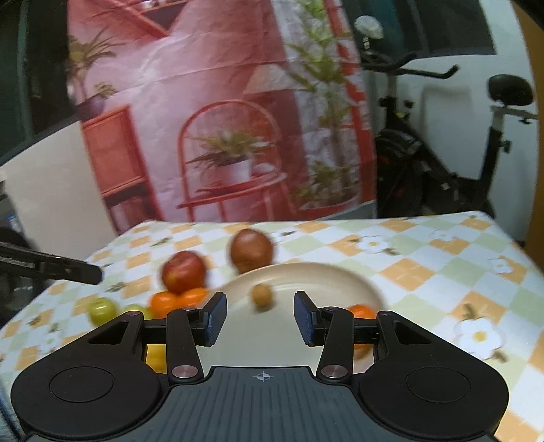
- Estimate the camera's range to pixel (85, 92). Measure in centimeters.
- 64.4 cm
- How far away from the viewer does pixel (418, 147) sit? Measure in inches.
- 37.5 in
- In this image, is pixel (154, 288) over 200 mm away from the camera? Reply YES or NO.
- YES
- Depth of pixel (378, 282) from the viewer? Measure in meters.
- 0.274 m
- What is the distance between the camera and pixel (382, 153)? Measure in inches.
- 45.9 in
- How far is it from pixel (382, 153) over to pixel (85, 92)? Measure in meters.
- 1.376 m
